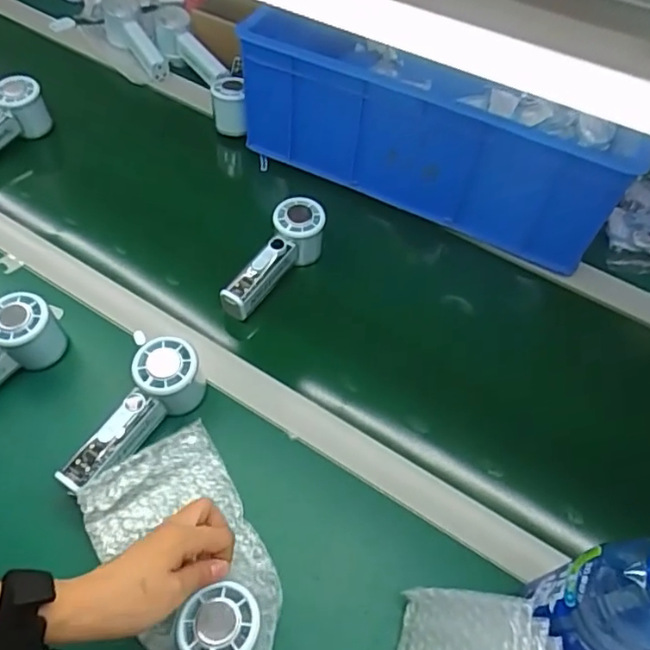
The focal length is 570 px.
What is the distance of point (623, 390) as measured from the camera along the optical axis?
671 mm

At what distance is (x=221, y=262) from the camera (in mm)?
934

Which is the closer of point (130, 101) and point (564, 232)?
point (564, 232)

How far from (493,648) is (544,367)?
0.380 meters

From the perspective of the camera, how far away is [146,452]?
1.661 feet

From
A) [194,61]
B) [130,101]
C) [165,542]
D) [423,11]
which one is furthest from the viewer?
[130,101]

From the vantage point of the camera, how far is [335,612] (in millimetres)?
473

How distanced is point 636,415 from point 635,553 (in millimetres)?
378

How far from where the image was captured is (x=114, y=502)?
476mm

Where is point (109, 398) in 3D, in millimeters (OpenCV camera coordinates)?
(-225, 77, 599)

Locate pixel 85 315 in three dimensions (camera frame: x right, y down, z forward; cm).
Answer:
(-26.3, -1.1, 63.3)

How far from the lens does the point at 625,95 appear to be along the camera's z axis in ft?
0.633

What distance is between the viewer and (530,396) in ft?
2.239

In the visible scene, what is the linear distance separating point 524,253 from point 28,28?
34.23 inches

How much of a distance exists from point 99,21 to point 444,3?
880 millimetres

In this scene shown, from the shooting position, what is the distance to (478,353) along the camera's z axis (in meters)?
0.665

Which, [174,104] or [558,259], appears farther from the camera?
[174,104]

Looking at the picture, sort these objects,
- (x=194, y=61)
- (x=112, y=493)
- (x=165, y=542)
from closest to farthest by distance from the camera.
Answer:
(x=165, y=542)
(x=112, y=493)
(x=194, y=61)

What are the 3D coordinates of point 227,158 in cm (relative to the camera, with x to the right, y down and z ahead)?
(-14.3, -24.5, 84.3)

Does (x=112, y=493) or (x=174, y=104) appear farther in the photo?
(x=174, y=104)

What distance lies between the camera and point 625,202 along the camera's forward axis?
2.432ft

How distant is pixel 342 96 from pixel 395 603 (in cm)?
52.6

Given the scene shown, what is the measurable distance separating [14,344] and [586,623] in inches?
19.87
